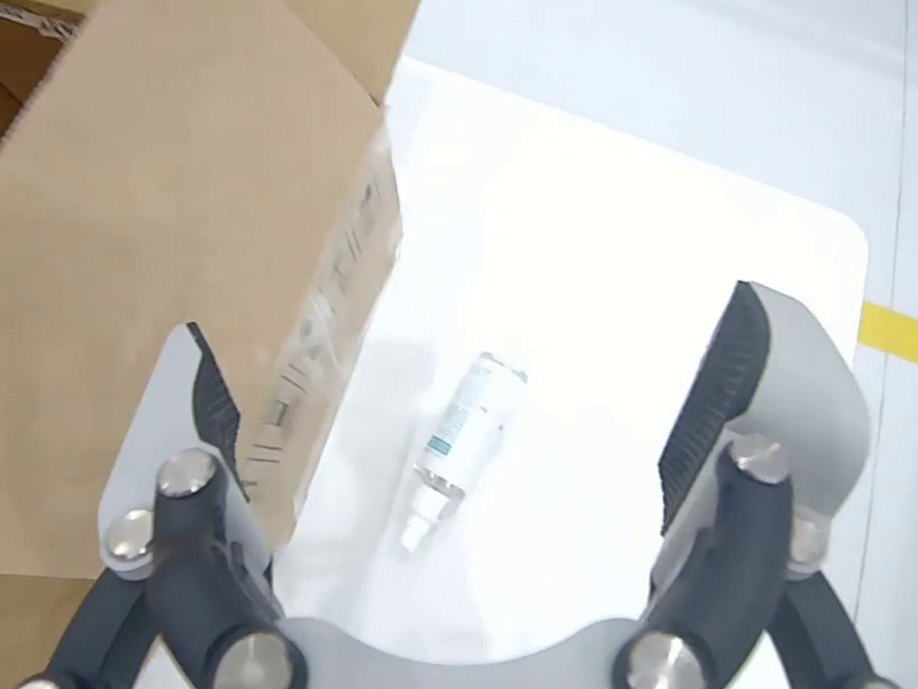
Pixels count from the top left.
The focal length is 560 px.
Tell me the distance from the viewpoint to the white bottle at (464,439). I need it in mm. About 359mm
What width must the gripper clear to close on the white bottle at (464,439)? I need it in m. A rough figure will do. About 0.04m
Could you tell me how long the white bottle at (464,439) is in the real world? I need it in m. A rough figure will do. About 0.13m
